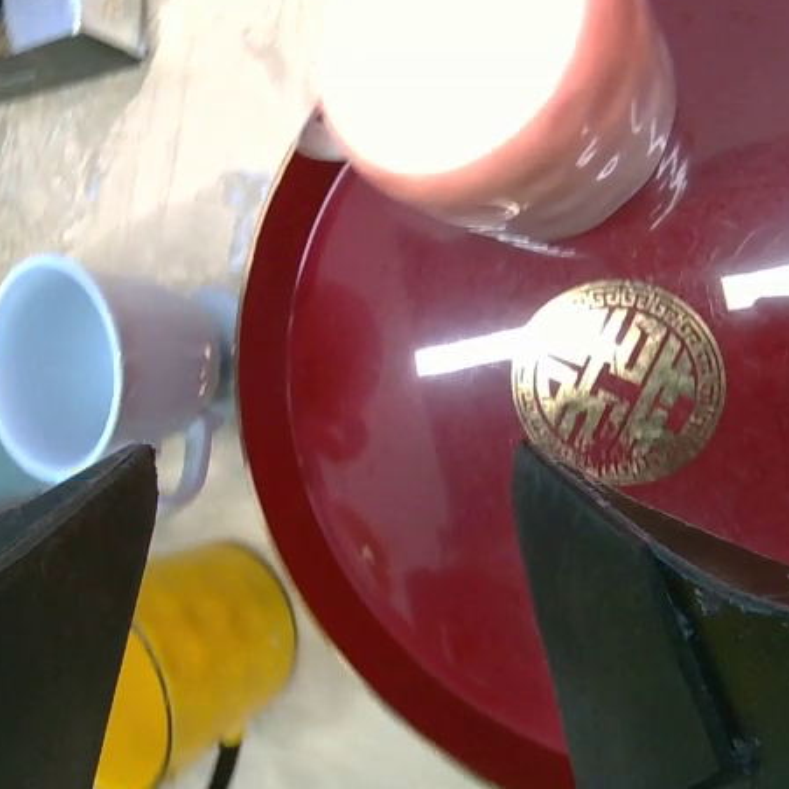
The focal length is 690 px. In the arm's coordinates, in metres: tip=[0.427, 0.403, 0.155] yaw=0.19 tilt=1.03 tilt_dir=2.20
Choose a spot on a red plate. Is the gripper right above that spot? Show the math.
Red plate: pixel (384, 385)
Where the gripper would land: (535, 430)
Offset right in the picture: about -0.064 m
Offset up in the picture: about 0.017 m
Picture right, in the arm's axes = (cos(yaw), sin(yaw)) = (cos(0.19), sin(0.19)) = (0.982, 0.189)
Picture up, in the arm's axes = (-sin(yaw), cos(yaw)) = (-0.189, 0.982)
Move = offset right * picture right + offset up * picture up = -0.064 * (0.982, 0.189) + 0.017 * (-0.189, 0.982) = (-0.066, 0.005) m
Target = tip + move = (0.427, 0.403) + (-0.066, 0.005) = (0.361, 0.408) m
Distance to move = sqrt((-0.066)^2 + 0.005^2) = 0.066 m
Lined up (within 0.02 m)? 0.066 >= 0.02, so no
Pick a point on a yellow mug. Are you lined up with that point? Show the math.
Yellow mug: pixel (212, 635)
Where the gripper would land: (535, 430)
Offset right in the picture: about -0.117 m
Offset up in the picture: about -0.084 m
Picture right, in the arm's axes = (cos(yaw), sin(yaw)) = (cos(0.19), sin(0.19)) = (0.982, 0.189)
Picture up, in the arm's axes = (-sin(yaw), cos(yaw)) = (-0.189, 0.982)
Move = offset right * picture right + offset up * picture up = -0.117 * (0.982, 0.189) + (-0.084) * (-0.189, 0.982) = (-0.099, -0.105) m
Target = tip + move = (0.427, 0.403) + (-0.099, -0.105) = (0.328, 0.298) m
Distance to move = sqrt((-0.099)^2 + (-0.105)^2) = 0.144 m
Lined up (within 0.02 m)? 0.144 >= 0.02, so no
